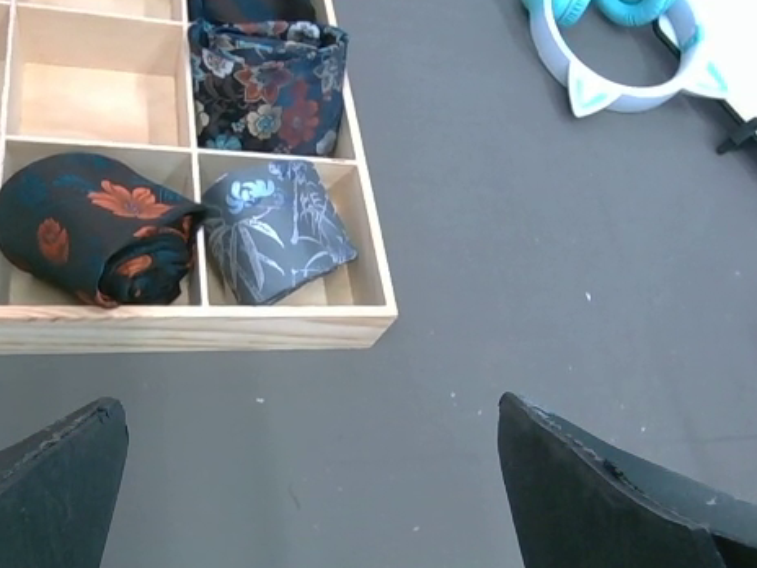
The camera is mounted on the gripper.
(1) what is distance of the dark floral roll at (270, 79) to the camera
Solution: 15.2 inches
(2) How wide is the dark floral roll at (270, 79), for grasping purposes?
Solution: 3.8 inches
